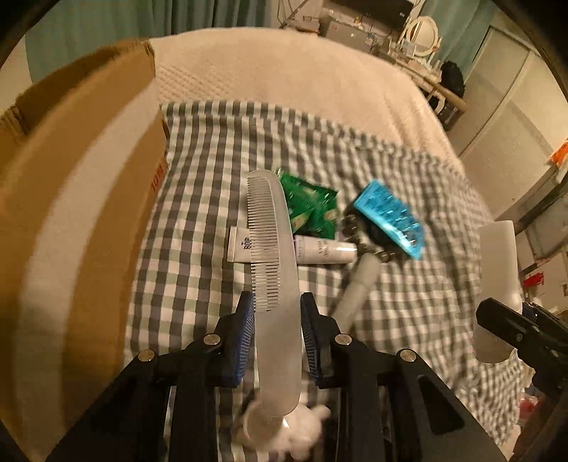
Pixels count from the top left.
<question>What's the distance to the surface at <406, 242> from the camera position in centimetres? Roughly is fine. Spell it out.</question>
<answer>Twenty-one centimetres.</answer>
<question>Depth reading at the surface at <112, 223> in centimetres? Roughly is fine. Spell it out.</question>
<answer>Ten centimetres.</answer>
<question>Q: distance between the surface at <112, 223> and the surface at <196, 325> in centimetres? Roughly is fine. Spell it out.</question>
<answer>Nine centimetres.</answer>
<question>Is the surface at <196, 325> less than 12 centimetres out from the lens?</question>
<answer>No.</answer>
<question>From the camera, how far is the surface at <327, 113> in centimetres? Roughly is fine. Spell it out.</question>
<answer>Twenty-eight centimetres.</answer>
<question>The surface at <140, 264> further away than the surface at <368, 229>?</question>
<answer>No.</answer>
